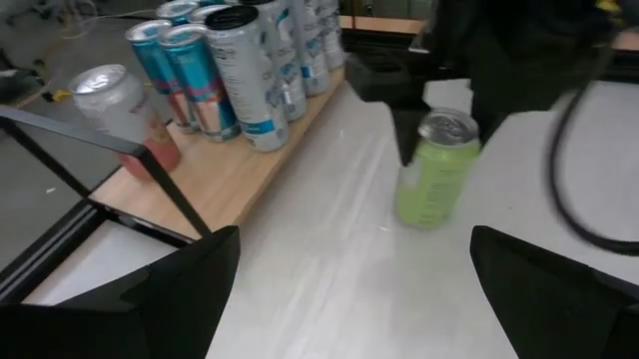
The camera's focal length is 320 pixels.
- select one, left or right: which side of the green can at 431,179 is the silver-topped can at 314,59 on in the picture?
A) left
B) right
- A
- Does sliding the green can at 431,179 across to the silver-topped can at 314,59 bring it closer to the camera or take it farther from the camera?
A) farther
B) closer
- A
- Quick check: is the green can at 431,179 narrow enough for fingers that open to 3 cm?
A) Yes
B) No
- B
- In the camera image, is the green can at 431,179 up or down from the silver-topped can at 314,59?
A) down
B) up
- A
